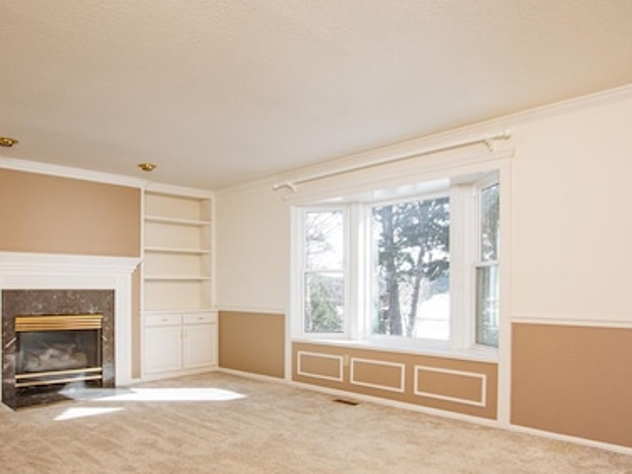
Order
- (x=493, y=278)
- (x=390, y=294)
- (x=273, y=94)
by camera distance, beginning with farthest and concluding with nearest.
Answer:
(x=390, y=294) → (x=493, y=278) → (x=273, y=94)

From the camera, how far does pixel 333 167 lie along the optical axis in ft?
17.7

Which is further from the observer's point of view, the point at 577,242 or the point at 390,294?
the point at 390,294

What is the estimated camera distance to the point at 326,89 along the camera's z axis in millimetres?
3439

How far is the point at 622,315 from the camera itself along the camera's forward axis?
3.61 m

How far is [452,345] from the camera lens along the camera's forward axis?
4.79 meters

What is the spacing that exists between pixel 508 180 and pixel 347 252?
2.04 metres

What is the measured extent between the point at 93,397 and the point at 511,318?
399cm

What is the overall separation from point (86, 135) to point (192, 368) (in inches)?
131

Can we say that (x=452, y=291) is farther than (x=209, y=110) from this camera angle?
Yes

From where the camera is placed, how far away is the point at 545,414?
385 cm

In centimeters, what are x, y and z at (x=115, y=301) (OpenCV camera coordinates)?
(-235, 76, 558)

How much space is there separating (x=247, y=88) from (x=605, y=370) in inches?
122

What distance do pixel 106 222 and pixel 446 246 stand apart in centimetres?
374

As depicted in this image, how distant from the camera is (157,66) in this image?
9.72ft

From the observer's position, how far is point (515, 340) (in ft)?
13.3

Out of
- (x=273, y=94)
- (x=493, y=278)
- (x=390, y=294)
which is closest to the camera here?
(x=273, y=94)

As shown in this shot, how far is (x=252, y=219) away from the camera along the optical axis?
6.25m

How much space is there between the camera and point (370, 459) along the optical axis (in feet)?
10.7

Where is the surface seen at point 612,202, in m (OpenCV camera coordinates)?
(2.00, -0.22, 3.71)

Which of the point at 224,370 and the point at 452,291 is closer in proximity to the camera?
the point at 452,291

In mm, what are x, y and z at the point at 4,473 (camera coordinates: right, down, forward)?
(-1896, 1436, 2759)

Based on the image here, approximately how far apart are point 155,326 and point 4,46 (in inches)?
156
